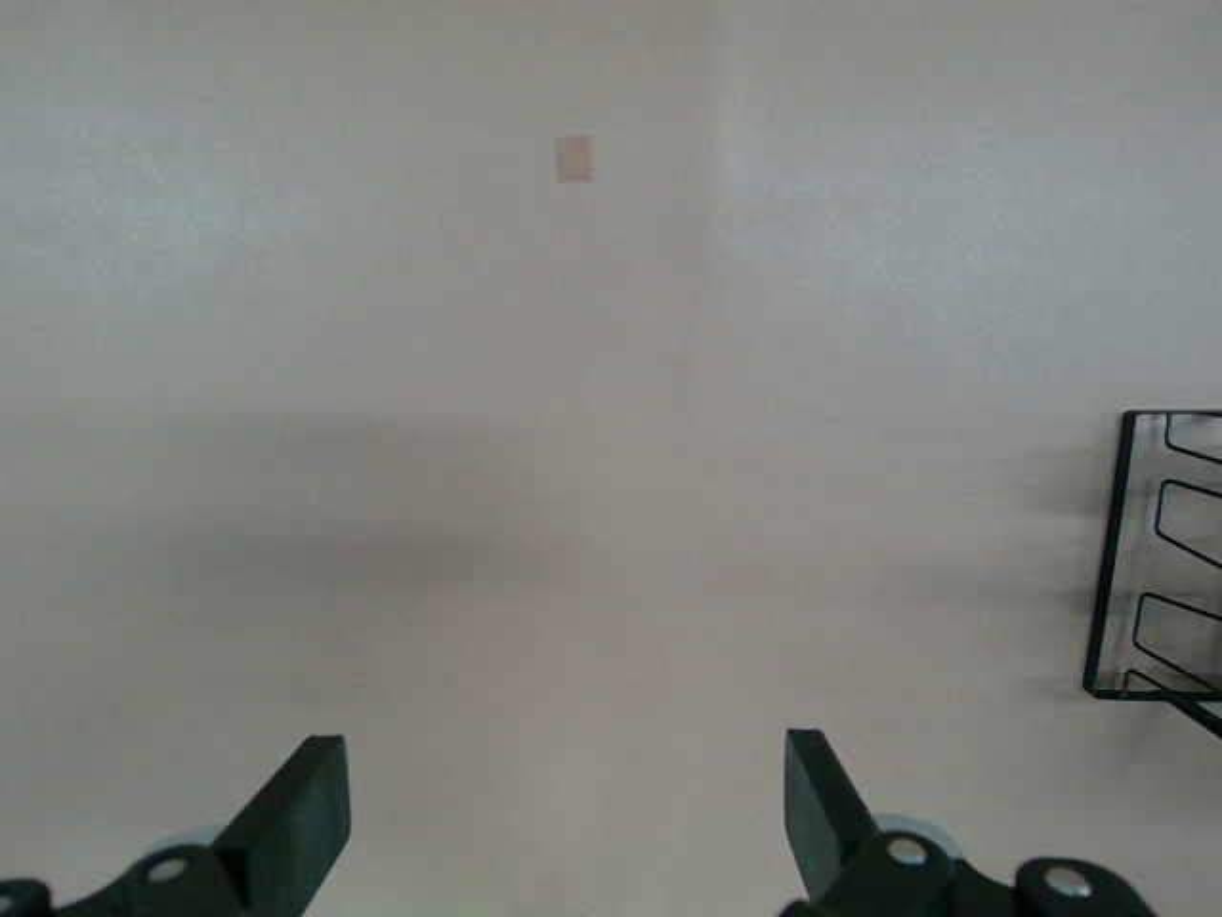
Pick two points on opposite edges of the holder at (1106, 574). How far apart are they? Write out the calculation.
True span ~ 23.0 cm
Opposite edges: (1151, 409), (1151, 700)
Apparent span = 700 - 409 = 291 px
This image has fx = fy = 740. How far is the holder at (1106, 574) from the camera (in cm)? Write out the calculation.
Distance from the camera = focal length * true span / apparent span = 740 * 23.0 / 291 = 58.5 cm
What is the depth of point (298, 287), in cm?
53.0
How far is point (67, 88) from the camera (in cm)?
50.6
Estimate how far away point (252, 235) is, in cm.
52.3
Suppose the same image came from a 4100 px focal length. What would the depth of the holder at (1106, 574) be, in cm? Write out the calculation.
Distance from the camera = focal length * true span / apparent span = 4100 * 23.0 / 291 = 324.1 cm
